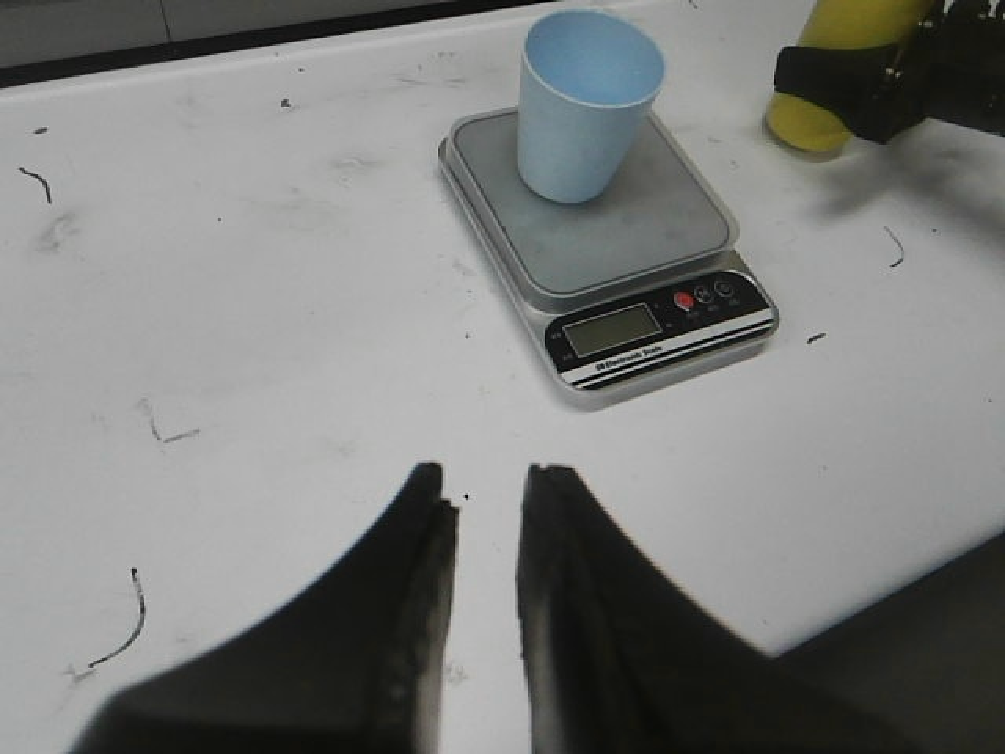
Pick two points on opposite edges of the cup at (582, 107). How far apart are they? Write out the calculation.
Real size: about 6.8 cm
Endpoints: (520, 77), (635, 134)
Size in the image = sqrt((635 - 520)^2 + (134 - 77)^2) = 128 px
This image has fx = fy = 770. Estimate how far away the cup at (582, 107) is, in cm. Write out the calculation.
Depth = focal length * real size / size in the image = 770 * 6.8 / 128 = 40.9 cm
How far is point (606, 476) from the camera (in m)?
0.401
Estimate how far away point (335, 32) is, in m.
0.569
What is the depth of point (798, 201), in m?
0.538
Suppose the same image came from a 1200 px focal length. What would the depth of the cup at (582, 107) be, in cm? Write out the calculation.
Depth = focal length * real size / size in the image = 1200 * 6.8 / 128 = 63.8 cm
